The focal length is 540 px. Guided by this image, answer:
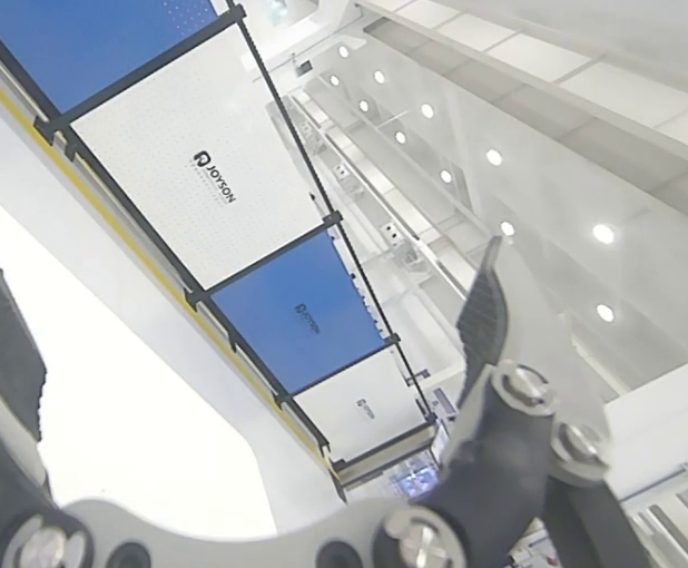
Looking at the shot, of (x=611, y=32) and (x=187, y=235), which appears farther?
(x=611, y=32)

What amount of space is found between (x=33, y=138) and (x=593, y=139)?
17.674 ft

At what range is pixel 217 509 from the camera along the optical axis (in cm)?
62.8

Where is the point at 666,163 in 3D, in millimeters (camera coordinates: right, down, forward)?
(2918, -1146, 5289)

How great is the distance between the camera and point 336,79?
7.692 meters

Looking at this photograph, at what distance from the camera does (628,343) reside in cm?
662.4

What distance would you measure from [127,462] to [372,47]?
7342mm

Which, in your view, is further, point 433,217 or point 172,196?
point 433,217

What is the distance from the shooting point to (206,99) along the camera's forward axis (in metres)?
2.224

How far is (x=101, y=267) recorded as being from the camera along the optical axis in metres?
2.052

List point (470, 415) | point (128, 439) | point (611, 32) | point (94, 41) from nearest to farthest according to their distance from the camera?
point (470, 415) < point (128, 439) < point (94, 41) < point (611, 32)

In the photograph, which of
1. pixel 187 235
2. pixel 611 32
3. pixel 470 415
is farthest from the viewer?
pixel 611 32

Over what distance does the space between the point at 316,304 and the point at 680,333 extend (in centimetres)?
429.5

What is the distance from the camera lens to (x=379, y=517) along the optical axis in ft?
0.284

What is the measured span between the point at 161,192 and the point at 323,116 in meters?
5.959

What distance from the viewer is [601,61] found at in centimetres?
550.6

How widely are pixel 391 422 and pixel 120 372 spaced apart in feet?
16.056

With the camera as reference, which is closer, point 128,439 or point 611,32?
point 128,439

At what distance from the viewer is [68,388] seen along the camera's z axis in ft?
1.434

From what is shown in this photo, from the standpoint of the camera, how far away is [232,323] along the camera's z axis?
135.13 inches

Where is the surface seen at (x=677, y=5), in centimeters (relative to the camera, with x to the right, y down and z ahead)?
(275.5, -233.2, 457.1)

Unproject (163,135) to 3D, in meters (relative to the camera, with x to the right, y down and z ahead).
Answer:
(-0.854, -0.704, 2.288)

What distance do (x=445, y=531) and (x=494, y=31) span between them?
6865 millimetres
